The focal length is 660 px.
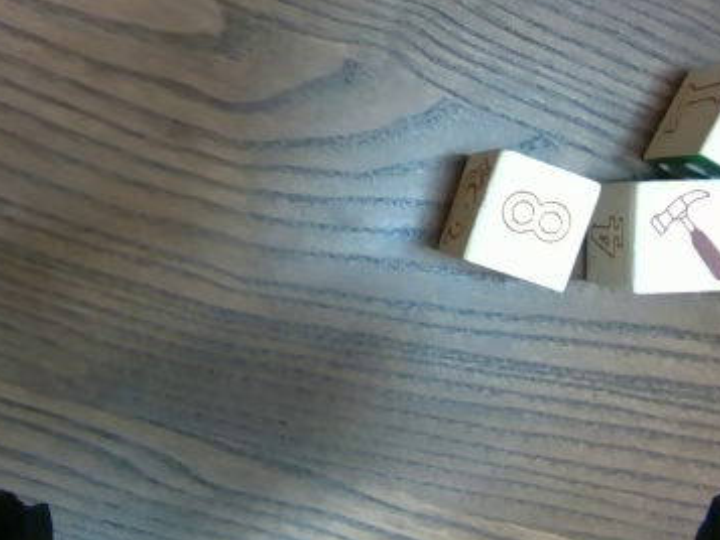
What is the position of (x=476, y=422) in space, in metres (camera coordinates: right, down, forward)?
(0.037, 0.048, 0.206)

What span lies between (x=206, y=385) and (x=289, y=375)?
0.97 inches

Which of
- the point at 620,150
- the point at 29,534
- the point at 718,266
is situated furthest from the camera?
the point at 620,150

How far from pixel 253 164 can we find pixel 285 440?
0.083 m

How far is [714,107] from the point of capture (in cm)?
17.8

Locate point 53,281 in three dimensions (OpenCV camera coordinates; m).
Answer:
(-0.087, 0.003, 0.184)

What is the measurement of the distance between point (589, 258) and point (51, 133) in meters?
0.157

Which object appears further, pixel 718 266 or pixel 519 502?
pixel 519 502

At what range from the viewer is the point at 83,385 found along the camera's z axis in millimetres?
188

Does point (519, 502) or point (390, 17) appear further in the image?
point (519, 502)

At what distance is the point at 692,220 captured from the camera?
6.94 inches

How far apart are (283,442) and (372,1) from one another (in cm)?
13.2

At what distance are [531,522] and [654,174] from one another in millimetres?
118

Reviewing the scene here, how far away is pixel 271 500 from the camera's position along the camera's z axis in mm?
199

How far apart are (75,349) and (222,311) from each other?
44mm

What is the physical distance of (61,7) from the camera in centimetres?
17.8

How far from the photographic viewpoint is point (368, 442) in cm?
20.2

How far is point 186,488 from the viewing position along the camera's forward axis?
0.195 meters

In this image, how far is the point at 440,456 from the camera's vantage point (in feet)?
0.674

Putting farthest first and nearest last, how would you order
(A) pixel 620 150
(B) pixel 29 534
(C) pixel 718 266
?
(A) pixel 620 150
(C) pixel 718 266
(B) pixel 29 534

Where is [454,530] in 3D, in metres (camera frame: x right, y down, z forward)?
(0.031, 0.084, 0.209)

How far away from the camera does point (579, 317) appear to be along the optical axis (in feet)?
0.679
